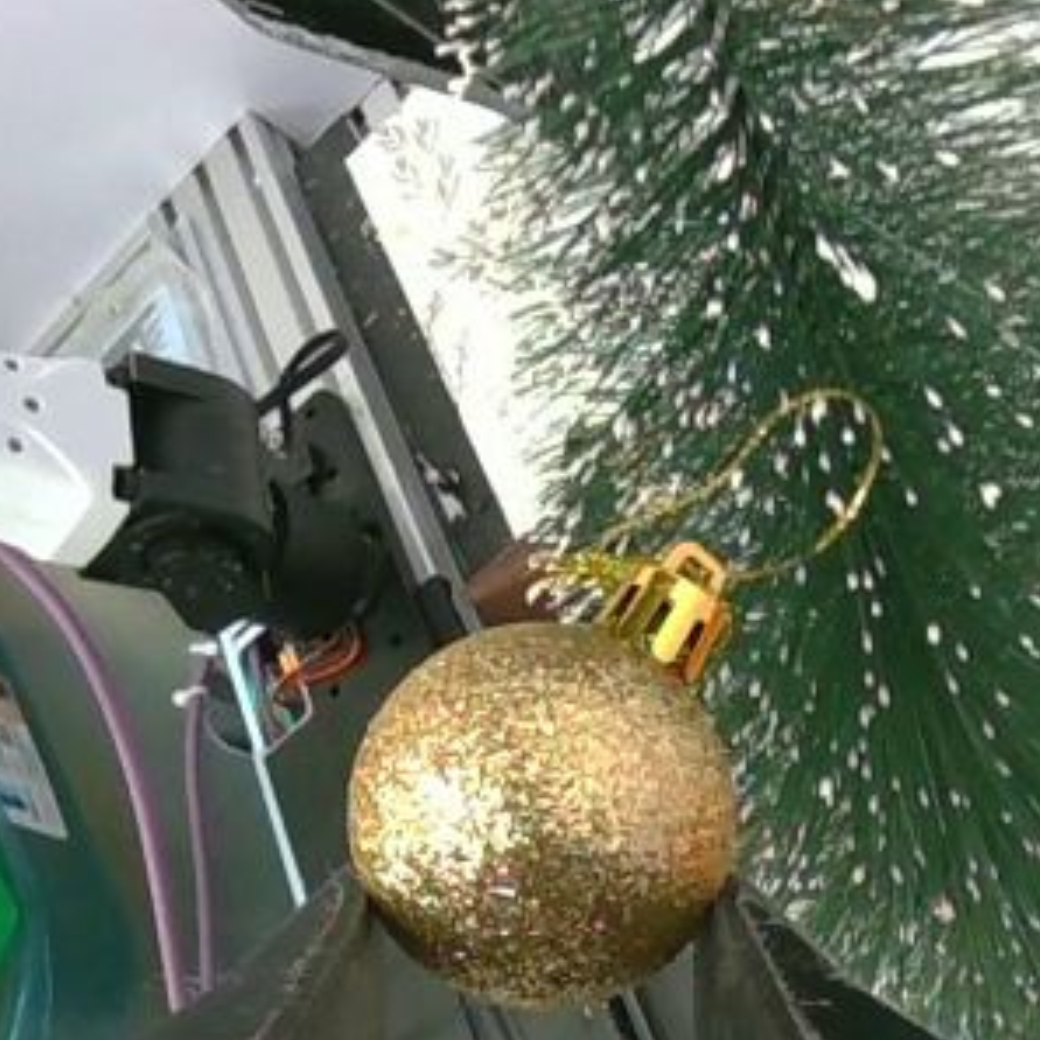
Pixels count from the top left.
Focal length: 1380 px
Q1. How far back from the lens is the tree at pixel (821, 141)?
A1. about 13.7 centimetres

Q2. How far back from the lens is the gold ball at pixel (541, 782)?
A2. about 12.1 centimetres

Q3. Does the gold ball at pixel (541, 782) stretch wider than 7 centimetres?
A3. no

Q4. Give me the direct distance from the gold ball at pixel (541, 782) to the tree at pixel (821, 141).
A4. about 7.1 centimetres

